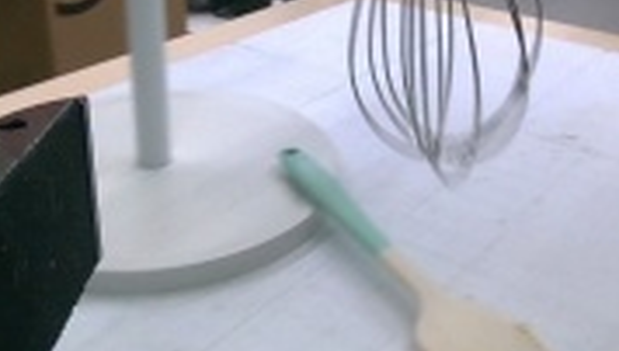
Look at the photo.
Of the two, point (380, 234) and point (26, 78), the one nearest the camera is point (380, 234).
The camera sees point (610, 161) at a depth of 45.8 cm.
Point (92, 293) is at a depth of 34.4 cm.
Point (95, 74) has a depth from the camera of 60.0 cm.
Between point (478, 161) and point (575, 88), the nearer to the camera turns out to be point (478, 161).
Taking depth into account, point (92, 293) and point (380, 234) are 13.4 cm apart.
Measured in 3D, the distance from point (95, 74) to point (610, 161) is 38.8 cm.
